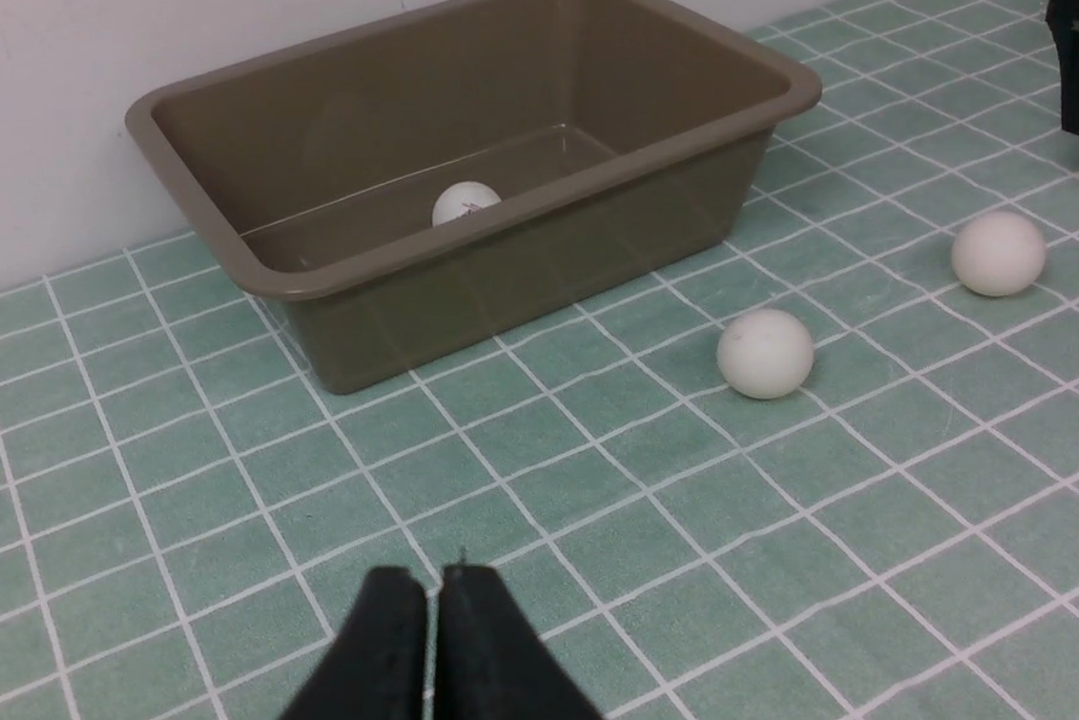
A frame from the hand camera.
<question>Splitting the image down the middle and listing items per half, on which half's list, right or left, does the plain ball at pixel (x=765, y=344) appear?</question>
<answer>right</answer>
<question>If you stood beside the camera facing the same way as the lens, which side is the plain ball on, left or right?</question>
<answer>right</answer>
